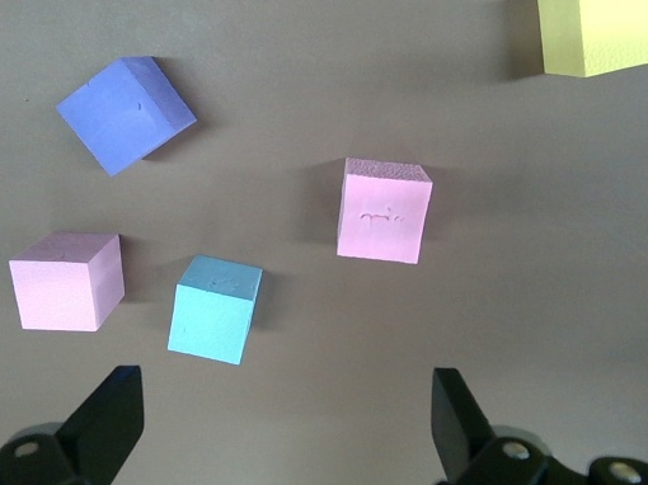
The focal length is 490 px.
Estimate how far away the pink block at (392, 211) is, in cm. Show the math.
Actual size ≈ 5.9 cm
Opposite edges: (342, 206), (424, 215)
Size in pixels = √((424 - 342)² + (215 - 206)²) = 82 px
Distance from the camera = focal length · actual size / size in pixels = 490 · 5.9 / 82 = 35.3 cm
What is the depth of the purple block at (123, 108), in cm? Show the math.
Actual size ≈ 6.2 cm
Opposite edges: (97, 73), (153, 150)
Size in pixels = √((153 - 97)² + (150 - 73)²) = 95 px
Distance from the camera = focal length · actual size / size in pixels = 490 · 6.2 / 95 = 32.0 cm
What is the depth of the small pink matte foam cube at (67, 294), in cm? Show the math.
Actual size ≈ 8.2 cm
Opposite edges: (67, 232), (67, 330)
Size in pixels = 330 - 232 = 98 px
Distance from the camera = focal length · actual size / size in pixels = 490 · 8.2 / 98 = 41.0 cm
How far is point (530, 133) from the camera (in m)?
0.40
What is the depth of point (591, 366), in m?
0.46
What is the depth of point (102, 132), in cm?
34.0
